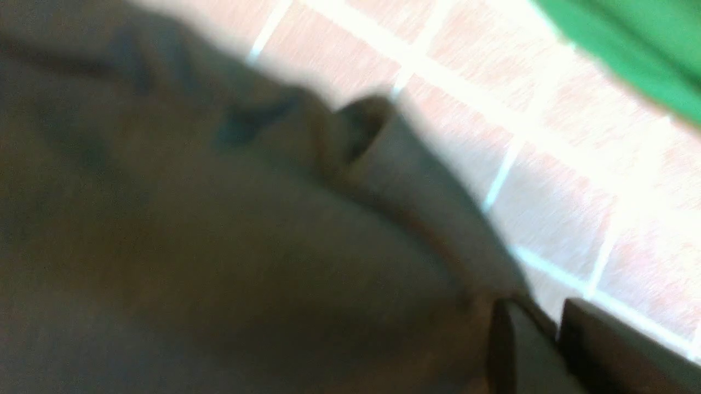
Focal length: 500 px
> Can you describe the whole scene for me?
A blurry close-up shows a dark, brownish-grey piece of fabric with folds filling much of the left and lower part of the view. Behind it is a pale tiled surface with light grid lines, and something bright green sits in the upper right corner. Dark gripper tips poke in at the bottom right.
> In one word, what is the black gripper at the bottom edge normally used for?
Grasping
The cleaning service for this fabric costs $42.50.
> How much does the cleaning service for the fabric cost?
The cleaning service costs $42.50.
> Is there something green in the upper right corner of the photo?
Yes, there is a bright green item in the upper right corner.
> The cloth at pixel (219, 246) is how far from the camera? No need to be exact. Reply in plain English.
The z-distance from the camera to the cloth at pixel (219, 246) is 16 cm.
